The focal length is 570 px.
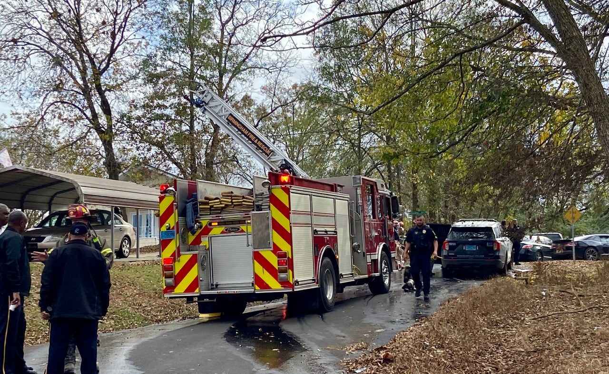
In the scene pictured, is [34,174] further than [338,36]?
Yes

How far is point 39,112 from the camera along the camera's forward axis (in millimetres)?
23266

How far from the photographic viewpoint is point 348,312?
10.7 metres

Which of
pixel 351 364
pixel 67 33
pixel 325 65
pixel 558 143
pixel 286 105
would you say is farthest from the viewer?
pixel 286 105

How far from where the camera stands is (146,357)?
7.18 m

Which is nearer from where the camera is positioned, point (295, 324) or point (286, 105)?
point (295, 324)

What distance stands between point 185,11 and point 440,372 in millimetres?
20615

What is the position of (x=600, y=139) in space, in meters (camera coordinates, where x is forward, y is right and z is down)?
(7.41, 3.88, -0.63)

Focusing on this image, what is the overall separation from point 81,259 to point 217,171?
2067 cm

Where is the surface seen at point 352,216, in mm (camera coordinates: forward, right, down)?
(12562, 1073, 660)

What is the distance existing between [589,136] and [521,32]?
2.30m

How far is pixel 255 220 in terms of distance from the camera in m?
9.58

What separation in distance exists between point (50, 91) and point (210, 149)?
267 inches

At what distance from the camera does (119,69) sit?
2414 cm

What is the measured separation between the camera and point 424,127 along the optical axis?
1135 centimetres

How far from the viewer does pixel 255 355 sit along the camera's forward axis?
23.4ft

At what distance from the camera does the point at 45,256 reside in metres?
6.00

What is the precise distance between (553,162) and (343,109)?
6.95 meters

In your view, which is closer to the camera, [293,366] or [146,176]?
[293,366]

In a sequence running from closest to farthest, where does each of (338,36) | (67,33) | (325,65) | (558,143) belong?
(338,36) → (558,143) → (325,65) → (67,33)

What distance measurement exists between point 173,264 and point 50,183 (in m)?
9.10

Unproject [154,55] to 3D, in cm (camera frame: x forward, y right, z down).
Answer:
(2339, -619, -544)

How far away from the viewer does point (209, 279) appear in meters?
9.81
